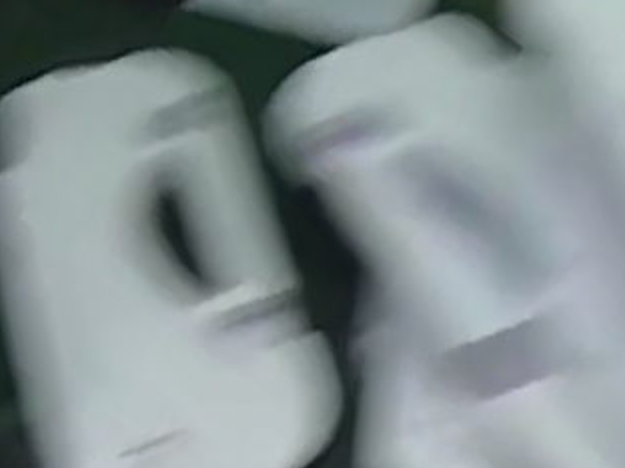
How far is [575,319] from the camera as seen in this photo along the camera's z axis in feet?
1.607

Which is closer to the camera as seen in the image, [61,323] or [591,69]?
[591,69]

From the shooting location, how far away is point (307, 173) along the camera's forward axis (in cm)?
59.1

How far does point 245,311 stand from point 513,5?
0.621 ft

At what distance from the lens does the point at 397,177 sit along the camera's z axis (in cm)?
57.3

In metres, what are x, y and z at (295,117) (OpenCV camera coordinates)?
(-0.009, -0.059, 0.600)

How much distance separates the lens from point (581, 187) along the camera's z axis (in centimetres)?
49.7

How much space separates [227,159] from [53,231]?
101mm

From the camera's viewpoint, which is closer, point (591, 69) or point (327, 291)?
point (591, 69)

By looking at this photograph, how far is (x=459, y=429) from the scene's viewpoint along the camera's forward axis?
0.502 m

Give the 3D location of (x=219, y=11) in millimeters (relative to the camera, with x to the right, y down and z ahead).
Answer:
(-63, -150, 796)

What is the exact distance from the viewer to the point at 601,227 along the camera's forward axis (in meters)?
0.488

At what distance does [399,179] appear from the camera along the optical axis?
1.879 ft

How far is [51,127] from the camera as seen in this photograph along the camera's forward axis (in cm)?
65.1

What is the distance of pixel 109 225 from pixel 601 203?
0.823 ft

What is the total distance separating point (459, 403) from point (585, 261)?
79 millimetres

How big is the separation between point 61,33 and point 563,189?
457 mm

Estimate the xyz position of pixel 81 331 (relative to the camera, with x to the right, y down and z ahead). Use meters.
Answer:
(-0.110, 0.046, 0.557)

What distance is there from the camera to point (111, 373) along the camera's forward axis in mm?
546

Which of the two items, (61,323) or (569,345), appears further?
(61,323)

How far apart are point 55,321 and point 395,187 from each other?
175 millimetres
